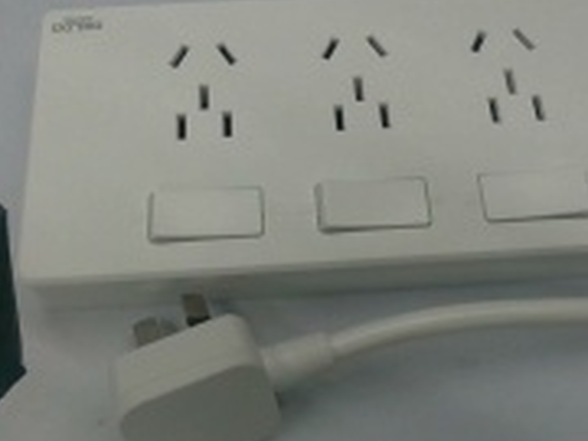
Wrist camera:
The surface at x=47, y=148 is how far from the camera? [cm] 19.5 cm
The surface at x=579, y=178 is how far from the camera? [cm] 19.1 cm
The surface at x=80, y=249 is how far from the camera? [cm] 18.4 cm
The surface at x=151, y=409 is how far from the camera? [cm] 16.1 cm
The surface at x=530, y=383 is how far from the camera? [cm] 19.7 cm
The surface at x=308, y=132 is how far from the camera? [cm] 19.6 cm
